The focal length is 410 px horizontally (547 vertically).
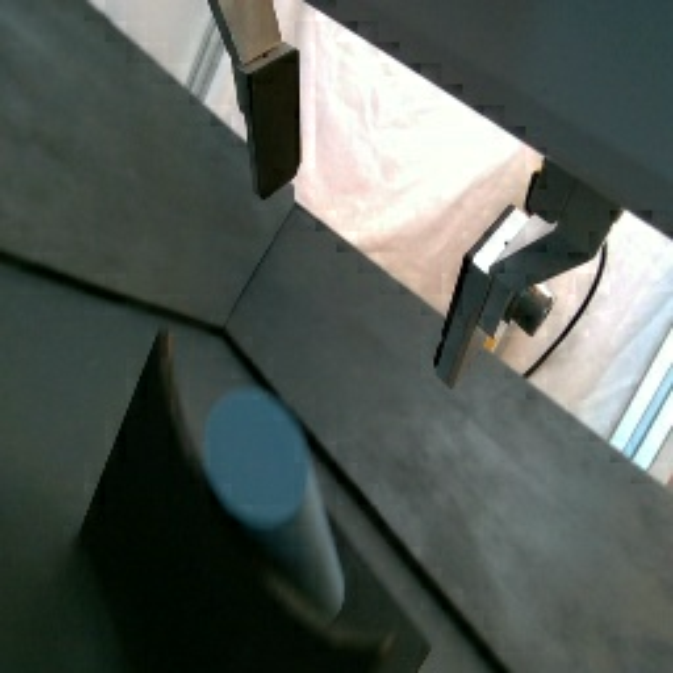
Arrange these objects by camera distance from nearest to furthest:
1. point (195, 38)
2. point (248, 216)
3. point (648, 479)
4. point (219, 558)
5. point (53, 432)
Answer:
point (219, 558)
point (53, 432)
point (648, 479)
point (248, 216)
point (195, 38)

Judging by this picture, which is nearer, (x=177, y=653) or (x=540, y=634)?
(x=177, y=653)

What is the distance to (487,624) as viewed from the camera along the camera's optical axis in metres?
0.292

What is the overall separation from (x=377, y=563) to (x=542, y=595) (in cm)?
12.5

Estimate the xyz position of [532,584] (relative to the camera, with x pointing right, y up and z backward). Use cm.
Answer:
(15.3, -13.9, -30.7)

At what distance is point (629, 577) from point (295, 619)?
0.319 metres

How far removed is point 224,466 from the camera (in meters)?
0.131

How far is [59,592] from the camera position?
0.148 m

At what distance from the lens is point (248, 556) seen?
125 mm

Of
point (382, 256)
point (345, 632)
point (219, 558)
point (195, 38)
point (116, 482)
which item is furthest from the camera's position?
point (195, 38)

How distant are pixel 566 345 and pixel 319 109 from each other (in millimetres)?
504

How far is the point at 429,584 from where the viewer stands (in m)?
0.313

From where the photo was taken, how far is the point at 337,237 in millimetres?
561

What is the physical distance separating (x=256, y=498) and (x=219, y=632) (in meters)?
0.035

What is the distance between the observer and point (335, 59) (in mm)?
740

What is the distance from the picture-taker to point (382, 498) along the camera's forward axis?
347mm

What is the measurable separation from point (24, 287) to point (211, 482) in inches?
9.89

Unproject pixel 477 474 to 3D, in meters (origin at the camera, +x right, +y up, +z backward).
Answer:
(0.130, -0.089, -0.359)

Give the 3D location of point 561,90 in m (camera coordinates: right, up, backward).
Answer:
(0.036, 0.029, -0.064)

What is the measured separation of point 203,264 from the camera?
453mm

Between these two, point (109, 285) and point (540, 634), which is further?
point (109, 285)

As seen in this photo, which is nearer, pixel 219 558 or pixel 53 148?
pixel 219 558

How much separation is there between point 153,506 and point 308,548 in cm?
6.0
